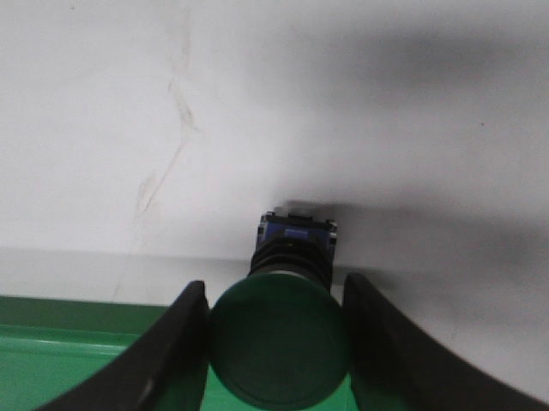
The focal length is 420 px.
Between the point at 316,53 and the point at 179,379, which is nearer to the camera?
the point at 179,379

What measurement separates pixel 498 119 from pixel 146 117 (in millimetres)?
148

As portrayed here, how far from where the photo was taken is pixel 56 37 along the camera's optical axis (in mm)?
179

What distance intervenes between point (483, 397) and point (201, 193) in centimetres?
14.5

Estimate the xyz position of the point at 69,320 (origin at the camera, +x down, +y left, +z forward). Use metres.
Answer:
(0.053, 0.086, 0.182)

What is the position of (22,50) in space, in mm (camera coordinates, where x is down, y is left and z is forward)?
(-61, 106, 181)

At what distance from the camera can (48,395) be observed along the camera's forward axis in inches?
8.28

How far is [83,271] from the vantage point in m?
0.20

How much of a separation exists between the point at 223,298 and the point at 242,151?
3.33 inches

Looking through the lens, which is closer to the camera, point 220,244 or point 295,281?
point 295,281

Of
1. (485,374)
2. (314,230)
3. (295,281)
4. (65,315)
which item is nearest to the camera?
(485,374)

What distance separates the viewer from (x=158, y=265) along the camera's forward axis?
194 mm

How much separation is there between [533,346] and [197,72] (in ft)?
0.63

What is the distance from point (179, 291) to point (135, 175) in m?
0.06

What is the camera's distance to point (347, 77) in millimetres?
174

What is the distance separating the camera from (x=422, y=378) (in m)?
0.07

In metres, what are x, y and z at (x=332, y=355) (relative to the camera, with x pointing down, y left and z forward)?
(0.041, -0.016, 0.109)

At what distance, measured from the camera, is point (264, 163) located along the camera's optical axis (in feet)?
0.60

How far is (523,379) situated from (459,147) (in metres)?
0.11

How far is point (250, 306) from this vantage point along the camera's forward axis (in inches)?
4.26

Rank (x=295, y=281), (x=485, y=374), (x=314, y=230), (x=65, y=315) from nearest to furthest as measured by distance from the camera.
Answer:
(x=485, y=374)
(x=295, y=281)
(x=314, y=230)
(x=65, y=315)

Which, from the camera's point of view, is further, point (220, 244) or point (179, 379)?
point (220, 244)

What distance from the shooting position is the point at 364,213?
7.30 inches
